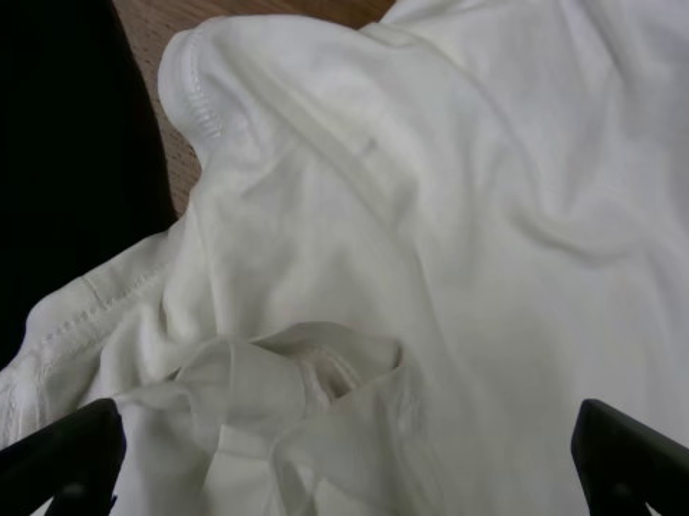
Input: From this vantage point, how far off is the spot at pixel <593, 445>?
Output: 87 mm
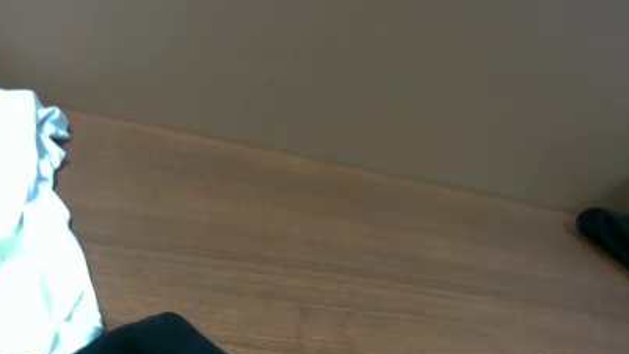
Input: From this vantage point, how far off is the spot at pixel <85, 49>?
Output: 550 mm
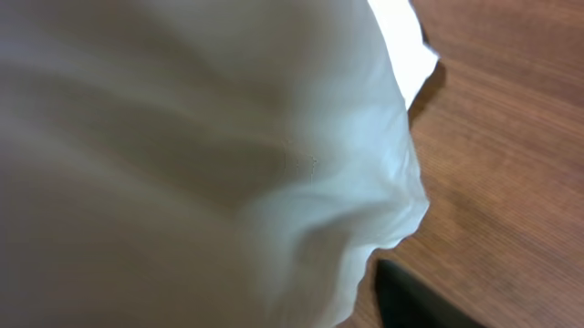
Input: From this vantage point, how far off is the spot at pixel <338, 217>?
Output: 141 mm
